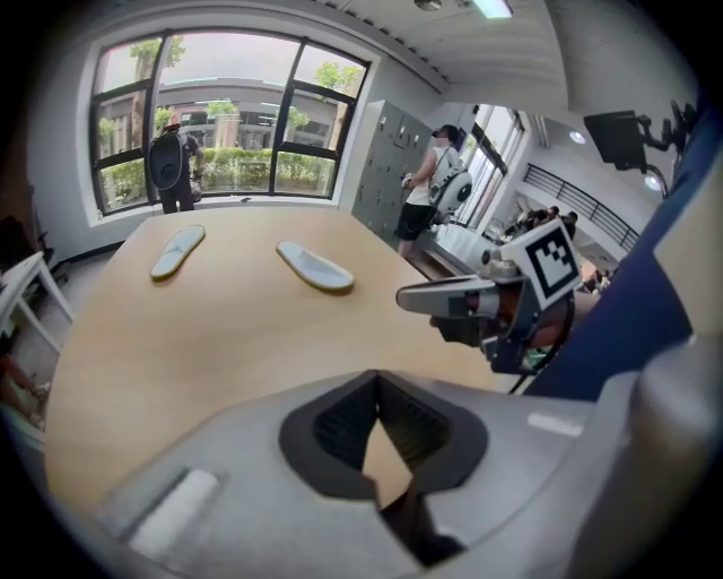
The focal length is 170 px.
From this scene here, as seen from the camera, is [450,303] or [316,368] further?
[316,368]

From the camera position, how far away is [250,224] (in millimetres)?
520

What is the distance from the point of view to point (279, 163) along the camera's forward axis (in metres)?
1.78

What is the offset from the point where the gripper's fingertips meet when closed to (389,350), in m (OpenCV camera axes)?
(0.034, 0.062, 0.190)

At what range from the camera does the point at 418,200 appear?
1515 millimetres

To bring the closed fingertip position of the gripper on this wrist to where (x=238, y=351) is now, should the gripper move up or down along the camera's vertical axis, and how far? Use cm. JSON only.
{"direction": "down", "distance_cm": 4.5}

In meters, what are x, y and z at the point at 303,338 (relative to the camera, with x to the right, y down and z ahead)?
(-0.106, 0.087, 0.270)

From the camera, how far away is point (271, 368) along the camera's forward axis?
8.47 inches

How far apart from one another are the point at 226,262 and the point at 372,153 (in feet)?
6.61

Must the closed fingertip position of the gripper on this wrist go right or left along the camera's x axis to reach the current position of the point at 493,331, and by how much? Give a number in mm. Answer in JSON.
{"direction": "right", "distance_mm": 130}

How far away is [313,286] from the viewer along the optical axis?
0.37m

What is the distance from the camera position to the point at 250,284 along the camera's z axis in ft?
1.06

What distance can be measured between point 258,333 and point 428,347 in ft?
1.05

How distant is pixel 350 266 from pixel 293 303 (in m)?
0.21

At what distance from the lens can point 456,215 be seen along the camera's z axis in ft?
15.15

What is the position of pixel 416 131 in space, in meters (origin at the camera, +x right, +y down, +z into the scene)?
(0.629, -1.969, 1.661)

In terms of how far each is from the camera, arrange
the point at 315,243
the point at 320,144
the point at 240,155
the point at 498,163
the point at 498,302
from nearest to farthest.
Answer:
the point at 498,302, the point at 315,243, the point at 240,155, the point at 320,144, the point at 498,163

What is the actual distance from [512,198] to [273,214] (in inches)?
317.52

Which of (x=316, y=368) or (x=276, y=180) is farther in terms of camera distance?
(x=276, y=180)

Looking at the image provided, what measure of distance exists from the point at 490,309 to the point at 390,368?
0.19 metres

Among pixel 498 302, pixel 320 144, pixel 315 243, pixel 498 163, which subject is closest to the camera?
pixel 498 302

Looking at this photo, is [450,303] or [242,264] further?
[242,264]

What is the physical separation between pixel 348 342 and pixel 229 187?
260.1cm

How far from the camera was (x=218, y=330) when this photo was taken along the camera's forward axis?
0.741 ft

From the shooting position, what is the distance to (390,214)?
2.39 metres

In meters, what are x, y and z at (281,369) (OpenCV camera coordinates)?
(-0.124, 0.120, 0.220)

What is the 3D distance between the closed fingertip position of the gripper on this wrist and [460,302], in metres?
0.10
